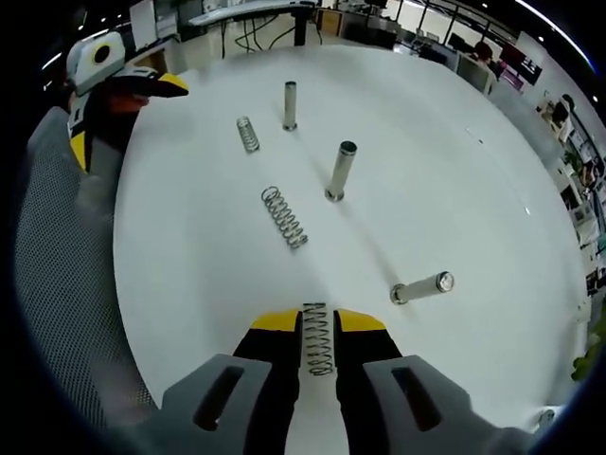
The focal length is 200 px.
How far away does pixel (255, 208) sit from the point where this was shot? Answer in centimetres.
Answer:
Looks like 15.9 cm.
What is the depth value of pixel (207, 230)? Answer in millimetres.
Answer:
It's 147 mm away.
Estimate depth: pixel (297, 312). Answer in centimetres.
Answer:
Estimated at 10.4 cm.
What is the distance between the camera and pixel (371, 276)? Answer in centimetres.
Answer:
About 14.0 cm from the camera.
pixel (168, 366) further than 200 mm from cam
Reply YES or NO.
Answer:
NO
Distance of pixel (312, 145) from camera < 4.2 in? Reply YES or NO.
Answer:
NO
